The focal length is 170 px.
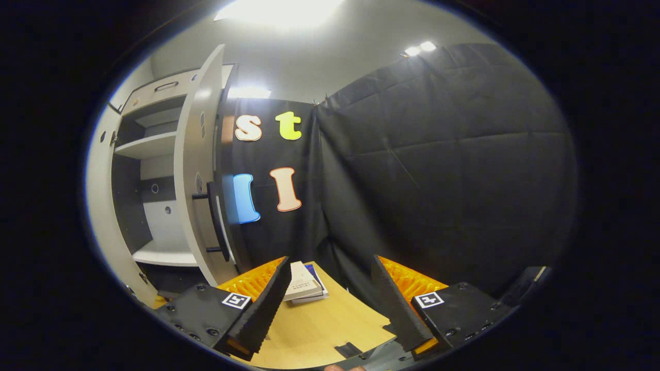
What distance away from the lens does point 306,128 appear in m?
1.21

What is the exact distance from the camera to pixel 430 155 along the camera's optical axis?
0.55 m

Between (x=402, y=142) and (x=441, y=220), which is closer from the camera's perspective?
(x=441, y=220)

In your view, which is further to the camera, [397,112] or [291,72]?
[291,72]

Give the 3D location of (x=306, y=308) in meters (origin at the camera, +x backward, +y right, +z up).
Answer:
(-0.523, -0.106, -0.589)

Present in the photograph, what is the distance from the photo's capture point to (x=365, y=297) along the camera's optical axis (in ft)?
2.83

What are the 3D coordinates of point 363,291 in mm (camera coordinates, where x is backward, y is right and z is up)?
(-878, 222, -774)

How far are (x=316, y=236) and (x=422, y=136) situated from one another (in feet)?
3.14

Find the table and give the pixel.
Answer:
(319,325)

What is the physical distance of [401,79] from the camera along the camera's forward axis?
57.9 centimetres

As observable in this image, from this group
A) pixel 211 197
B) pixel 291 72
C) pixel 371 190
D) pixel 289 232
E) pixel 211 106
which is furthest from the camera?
pixel 291 72

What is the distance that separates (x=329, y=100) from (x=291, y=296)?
1.41m

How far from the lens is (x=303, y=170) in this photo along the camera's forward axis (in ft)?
3.77

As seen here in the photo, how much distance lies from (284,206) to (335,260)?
574 mm

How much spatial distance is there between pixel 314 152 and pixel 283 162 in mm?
265

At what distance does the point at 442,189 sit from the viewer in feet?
1.71

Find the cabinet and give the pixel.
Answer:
(155, 205)

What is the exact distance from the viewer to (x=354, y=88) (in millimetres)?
857

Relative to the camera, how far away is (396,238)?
2.356ft
